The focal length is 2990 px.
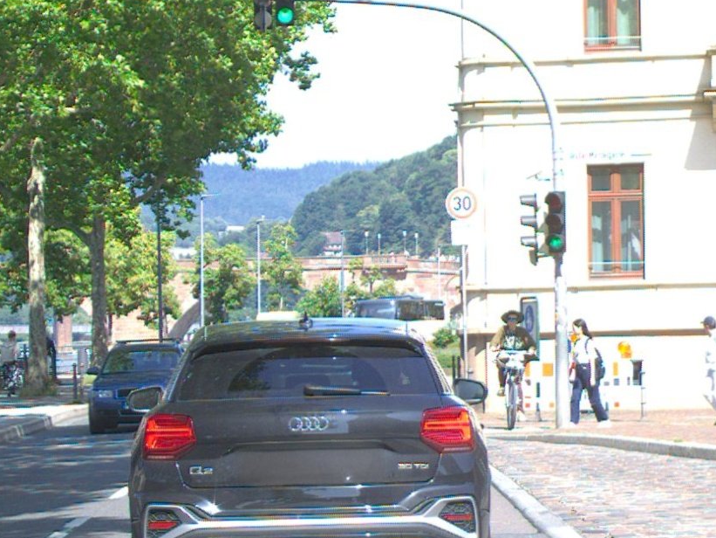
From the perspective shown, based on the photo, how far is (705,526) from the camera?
20.1m

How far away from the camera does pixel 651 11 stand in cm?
5525

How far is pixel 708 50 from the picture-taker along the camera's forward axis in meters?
54.8

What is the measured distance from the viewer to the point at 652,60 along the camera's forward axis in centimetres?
5492

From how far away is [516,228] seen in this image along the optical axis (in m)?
55.2

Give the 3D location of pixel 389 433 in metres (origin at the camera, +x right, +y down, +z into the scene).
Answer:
(0.15, 0.75, 13.70)

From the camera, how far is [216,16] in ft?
196

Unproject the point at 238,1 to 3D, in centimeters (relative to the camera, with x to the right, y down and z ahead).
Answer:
(-236, -522, 5898)

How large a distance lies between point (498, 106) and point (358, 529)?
42.0m

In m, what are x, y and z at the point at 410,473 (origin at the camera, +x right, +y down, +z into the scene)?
(0.24, 0.93, 13.73)

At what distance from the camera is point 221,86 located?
5903cm

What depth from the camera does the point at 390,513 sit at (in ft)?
45.0

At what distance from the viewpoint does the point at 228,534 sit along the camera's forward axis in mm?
13715
